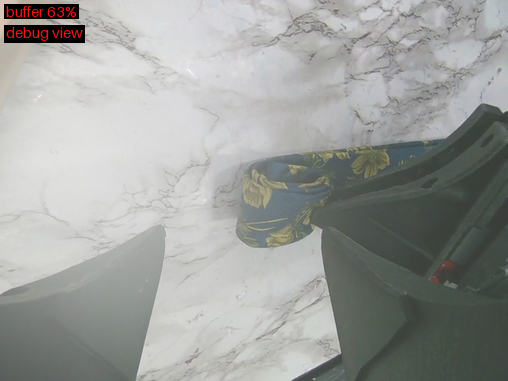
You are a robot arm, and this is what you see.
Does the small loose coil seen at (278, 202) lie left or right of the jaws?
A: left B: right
B
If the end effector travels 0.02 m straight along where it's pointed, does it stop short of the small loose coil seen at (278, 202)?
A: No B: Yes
B
